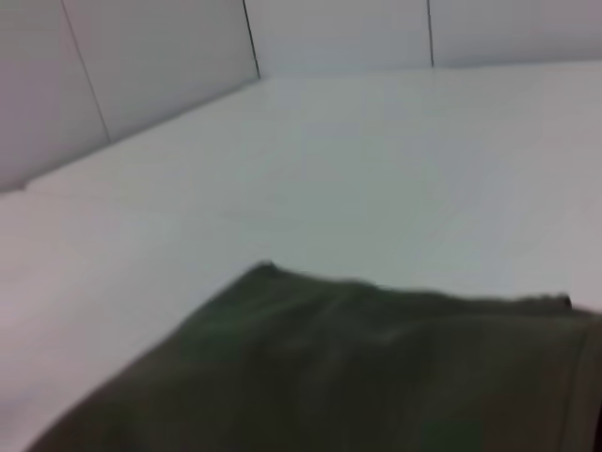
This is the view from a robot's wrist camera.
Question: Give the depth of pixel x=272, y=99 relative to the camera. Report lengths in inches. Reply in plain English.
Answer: The camera is separated from pixel x=272, y=99 by 42 in.

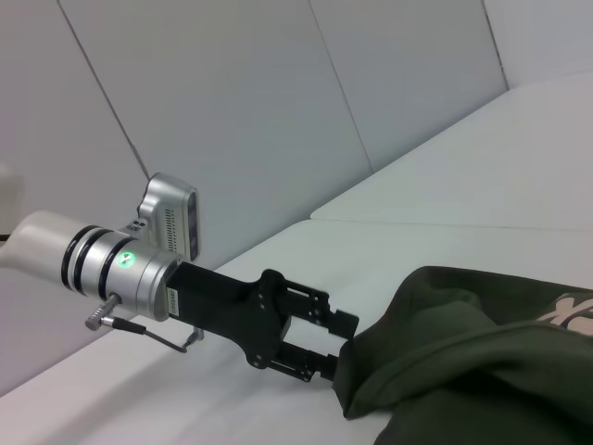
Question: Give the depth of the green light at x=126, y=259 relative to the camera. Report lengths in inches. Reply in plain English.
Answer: The camera is separated from the green light at x=126, y=259 by 17 in.

